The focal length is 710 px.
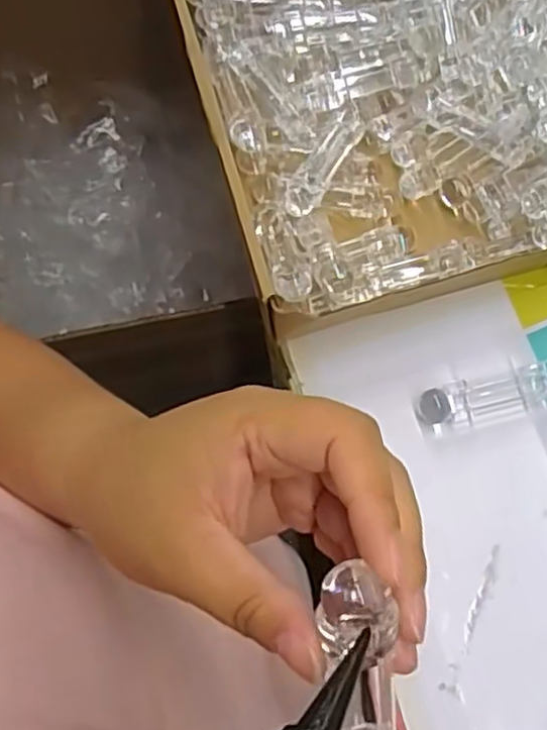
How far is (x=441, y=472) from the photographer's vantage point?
404 millimetres

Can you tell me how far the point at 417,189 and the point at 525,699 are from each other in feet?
1.027

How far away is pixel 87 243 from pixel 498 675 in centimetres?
61.8

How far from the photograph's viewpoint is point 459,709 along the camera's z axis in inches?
14.29

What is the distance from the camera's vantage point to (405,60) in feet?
1.523

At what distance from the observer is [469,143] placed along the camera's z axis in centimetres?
45.9

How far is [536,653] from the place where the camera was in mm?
366

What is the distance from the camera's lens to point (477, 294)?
0.443 meters

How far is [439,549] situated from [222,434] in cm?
21.8

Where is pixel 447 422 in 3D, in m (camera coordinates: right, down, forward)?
(0.108, 0.033, 0.413)

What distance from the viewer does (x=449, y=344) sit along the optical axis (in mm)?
429

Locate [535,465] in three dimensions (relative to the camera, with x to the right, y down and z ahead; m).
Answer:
(0.158, 0.059, 0.402)

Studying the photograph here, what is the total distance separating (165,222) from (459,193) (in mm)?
440

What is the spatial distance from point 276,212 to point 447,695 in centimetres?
30.0

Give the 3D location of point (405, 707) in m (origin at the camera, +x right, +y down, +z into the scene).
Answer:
(0.073, 0.179, 0.372)

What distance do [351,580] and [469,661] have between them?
21.6 centimetres

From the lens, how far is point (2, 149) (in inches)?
37.26

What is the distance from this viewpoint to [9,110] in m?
0.916
